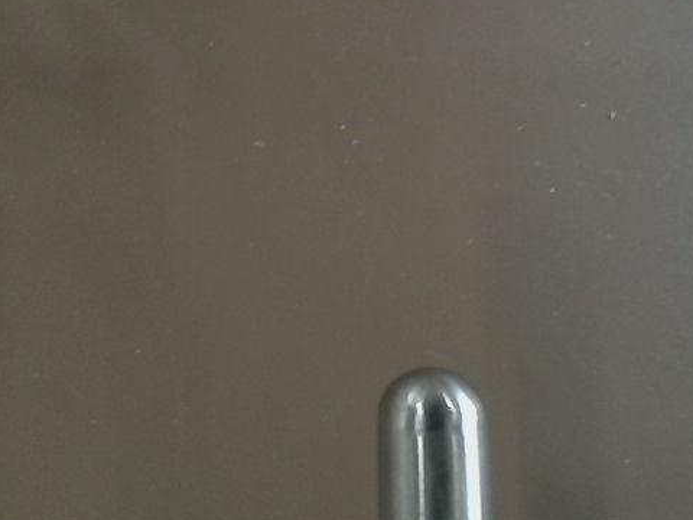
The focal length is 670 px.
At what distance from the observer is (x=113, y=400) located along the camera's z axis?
0.225 m

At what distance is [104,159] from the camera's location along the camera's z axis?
23.4 centimetres

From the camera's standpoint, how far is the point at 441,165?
0.791 ft

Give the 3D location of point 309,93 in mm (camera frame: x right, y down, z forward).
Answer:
(-13, -60, 241)

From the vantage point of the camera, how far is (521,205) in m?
0.242

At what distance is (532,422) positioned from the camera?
0.765 ft

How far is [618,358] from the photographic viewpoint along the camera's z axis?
0.238 meters

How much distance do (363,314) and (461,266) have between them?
0.039m

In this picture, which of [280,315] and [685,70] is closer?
[280,315]

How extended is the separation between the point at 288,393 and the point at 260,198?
0.067 meters

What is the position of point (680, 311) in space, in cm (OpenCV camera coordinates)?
(12.3, 1.9, 24.1)

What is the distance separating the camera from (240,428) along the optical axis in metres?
0.227

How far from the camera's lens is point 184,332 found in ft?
0.752

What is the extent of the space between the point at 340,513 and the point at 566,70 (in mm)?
179

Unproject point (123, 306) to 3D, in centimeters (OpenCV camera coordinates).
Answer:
(-7.4, 1.5, 22.9)

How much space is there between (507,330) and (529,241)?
33mm

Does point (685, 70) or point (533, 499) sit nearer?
point (533, 499)

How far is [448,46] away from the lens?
9.70 inches

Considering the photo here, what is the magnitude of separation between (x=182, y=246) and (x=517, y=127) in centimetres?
12.8

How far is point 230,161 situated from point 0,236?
7.8cm
